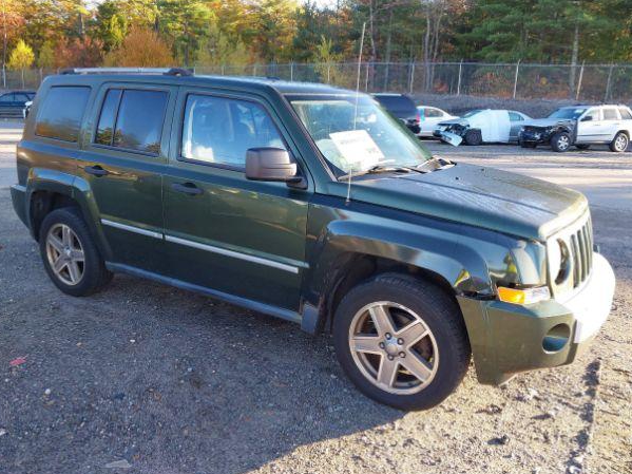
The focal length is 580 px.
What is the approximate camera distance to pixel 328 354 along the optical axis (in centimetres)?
421

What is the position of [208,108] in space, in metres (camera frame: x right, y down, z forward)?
(-0.77, -0.93, 4.13)

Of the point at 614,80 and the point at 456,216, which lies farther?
the point at 614,80

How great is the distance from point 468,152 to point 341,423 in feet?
56.9

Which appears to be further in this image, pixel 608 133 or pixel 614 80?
pixel 614 80

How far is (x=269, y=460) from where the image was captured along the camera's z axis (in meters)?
3.01

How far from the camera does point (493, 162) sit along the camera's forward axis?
16408 millimetres

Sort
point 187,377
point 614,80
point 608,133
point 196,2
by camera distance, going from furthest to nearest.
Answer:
1. point 196,2
2. point 614,80
3. point 608,133
4. point 187,377

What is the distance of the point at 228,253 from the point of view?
4025mm

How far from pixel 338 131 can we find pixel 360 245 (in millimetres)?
967

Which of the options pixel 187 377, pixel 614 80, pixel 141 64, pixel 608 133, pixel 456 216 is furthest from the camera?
pixel 141 64

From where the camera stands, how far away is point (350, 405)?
3.54 m

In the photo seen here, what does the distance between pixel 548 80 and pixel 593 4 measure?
928cm

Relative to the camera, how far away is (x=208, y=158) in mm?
4093

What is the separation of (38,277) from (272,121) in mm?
3297

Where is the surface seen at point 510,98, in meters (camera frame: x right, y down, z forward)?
(10.35, -7.37, 30.72)

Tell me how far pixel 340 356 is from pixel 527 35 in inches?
1565

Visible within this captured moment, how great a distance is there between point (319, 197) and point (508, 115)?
2112 centimetres

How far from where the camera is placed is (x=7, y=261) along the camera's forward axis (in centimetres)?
619

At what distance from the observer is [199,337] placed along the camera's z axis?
4400 mm

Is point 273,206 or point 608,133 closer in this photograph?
point 273,206

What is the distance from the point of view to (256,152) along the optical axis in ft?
11.4

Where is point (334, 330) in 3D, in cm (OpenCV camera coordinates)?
(12, 60, 365)
